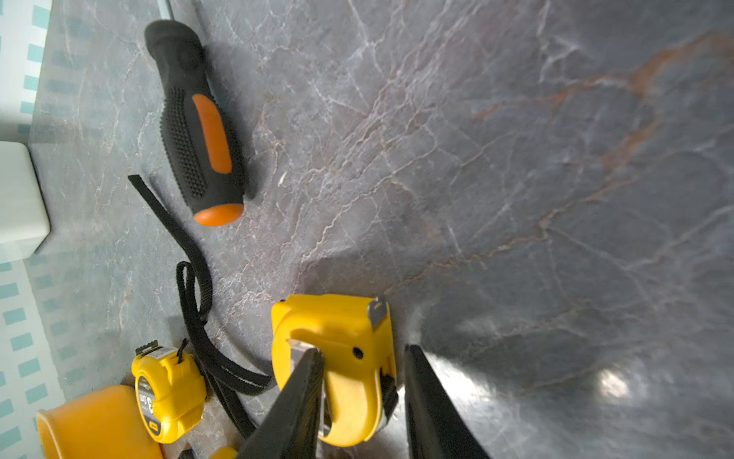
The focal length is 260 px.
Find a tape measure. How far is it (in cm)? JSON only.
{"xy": [169, 380], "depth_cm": 17.8}
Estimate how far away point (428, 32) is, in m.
0.083
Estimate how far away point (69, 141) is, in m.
0.293
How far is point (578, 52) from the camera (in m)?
0.066
